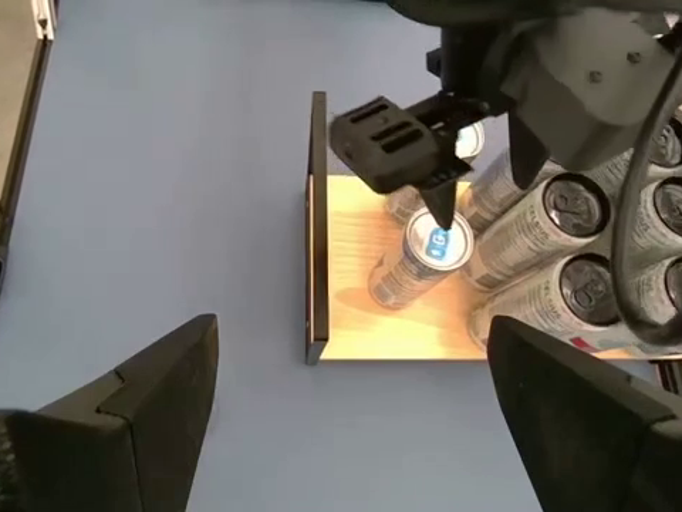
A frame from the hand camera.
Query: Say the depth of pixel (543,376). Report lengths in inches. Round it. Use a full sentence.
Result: Along the camera's viewing axis, pixel (543,376) is 3 inches out.
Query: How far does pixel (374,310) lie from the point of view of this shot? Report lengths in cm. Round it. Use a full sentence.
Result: The camera is separated from pixel (374,310) by 46 centimeters.
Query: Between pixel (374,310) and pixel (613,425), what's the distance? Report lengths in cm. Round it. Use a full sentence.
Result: As the crow flies, pixel (374,310) to pixel (613,425) is 39 centimeters.
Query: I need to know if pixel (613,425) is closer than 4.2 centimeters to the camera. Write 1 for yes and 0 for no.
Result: 0
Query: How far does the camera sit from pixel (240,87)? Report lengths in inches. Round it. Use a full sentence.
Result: The distance between the lens and pixel (240,87) is 22 inches.
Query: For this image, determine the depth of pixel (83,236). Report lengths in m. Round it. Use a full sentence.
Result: The distance between the lens and pixel (83,236) is 0.48 meters.
